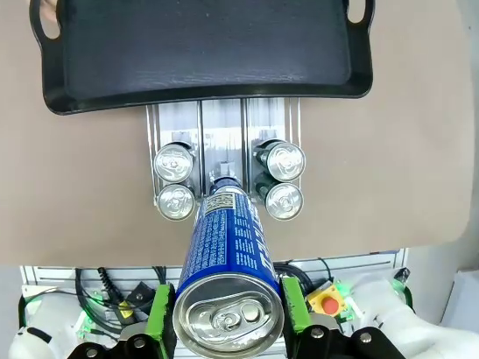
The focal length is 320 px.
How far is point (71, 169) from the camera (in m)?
0.546
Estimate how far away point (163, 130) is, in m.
0.521
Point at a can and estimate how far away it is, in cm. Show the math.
Pixel: (283, 158)
Edge pixels: (268, 172), (295, 144)
Span in pixels = sqrt((295 - 268)**2 + (172 - 144)**2) = 39 px
Actual span ~ 5.2 cm
Distance from the camera = focal length * actual span / span in pixels = 320 * 5.2 / 39 = 42.7 cm
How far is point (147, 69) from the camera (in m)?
0.343
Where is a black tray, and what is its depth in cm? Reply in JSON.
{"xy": [121, 52], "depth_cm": 33.5}
